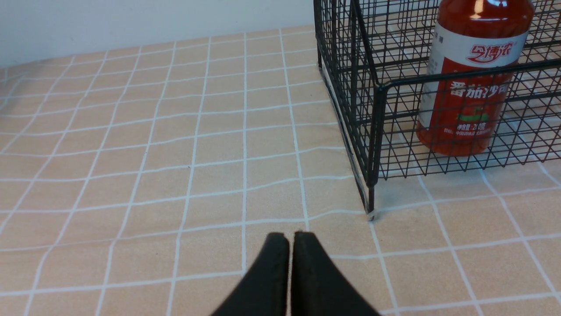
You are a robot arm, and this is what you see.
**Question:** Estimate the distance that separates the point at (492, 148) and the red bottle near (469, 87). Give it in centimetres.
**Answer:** about 12.2 cm

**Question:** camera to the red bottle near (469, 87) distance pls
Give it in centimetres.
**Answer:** about 23.4 cm

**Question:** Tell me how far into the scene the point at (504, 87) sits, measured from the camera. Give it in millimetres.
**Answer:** about 238 mm

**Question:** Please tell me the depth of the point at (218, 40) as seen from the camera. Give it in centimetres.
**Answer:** about 54.4 cm

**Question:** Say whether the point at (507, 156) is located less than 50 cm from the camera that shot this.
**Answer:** yes

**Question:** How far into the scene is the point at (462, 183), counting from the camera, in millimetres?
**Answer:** about 307 mm

